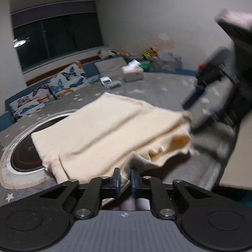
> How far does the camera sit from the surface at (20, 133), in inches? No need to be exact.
Estimated at 16 inches.
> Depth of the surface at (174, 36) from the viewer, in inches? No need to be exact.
About 76 inches.
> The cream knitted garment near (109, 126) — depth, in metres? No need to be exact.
I'd estimate 0.28 metres.
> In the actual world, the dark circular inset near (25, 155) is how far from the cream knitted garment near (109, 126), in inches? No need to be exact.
Just about 9 inches.
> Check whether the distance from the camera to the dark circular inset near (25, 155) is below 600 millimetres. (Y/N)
Y
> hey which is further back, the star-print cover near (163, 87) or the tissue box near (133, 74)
I'd go with the tissue box.
